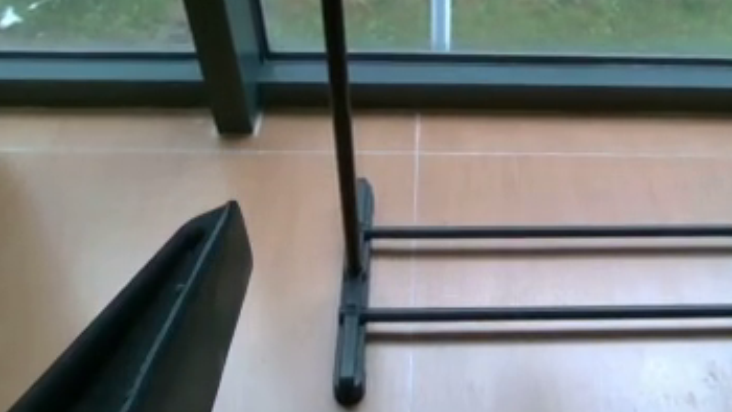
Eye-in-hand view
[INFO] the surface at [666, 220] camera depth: 107cm
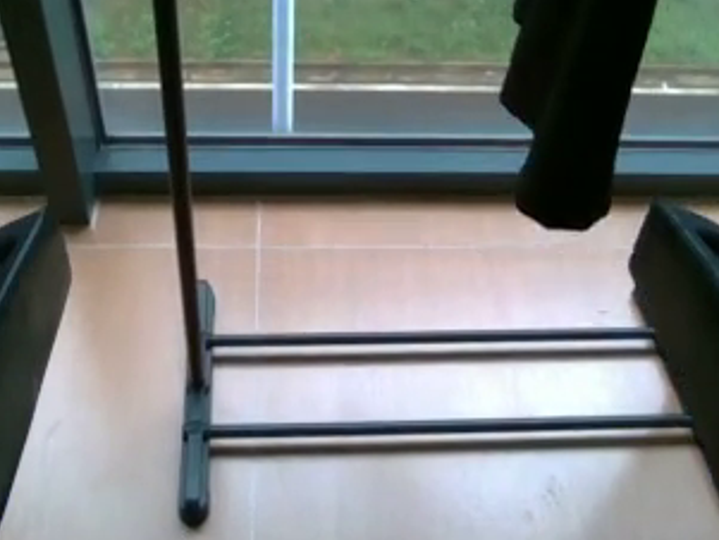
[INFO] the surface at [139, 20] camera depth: 126cm
